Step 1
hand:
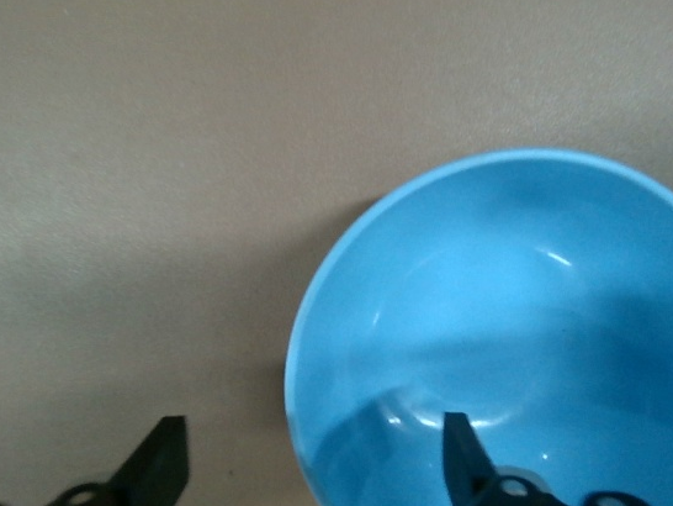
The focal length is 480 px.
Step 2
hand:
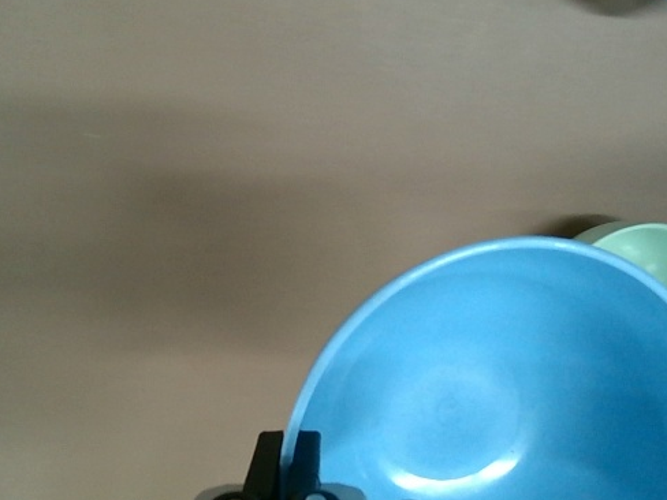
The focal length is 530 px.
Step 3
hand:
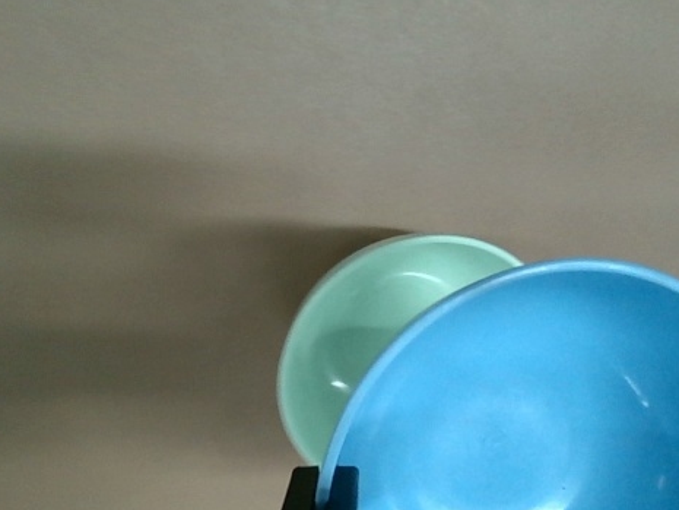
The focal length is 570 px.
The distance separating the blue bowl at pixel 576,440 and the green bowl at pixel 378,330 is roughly 11.9 centimetres.
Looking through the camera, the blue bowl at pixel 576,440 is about 17.7 centimetres away.
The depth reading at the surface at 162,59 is 24.9 centimetres.
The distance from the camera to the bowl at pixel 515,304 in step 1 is 18.0 centimetres.
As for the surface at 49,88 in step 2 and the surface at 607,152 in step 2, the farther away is the surface at 607,152 in step 2.
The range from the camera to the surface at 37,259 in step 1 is 18.7 centimetres.
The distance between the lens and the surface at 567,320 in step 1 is 17.9 centimetres.
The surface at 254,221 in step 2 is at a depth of 39.8 centimetres.
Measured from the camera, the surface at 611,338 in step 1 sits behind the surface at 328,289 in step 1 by 3.1 centimetres.
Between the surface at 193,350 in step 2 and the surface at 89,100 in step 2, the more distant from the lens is the surface at 193,350 in step 2.
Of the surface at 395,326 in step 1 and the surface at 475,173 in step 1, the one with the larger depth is the surface at 395,326 in step 1.
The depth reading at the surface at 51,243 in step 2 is 38.2 centimetres.
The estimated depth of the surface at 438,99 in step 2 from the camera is 38.3 centimetres.
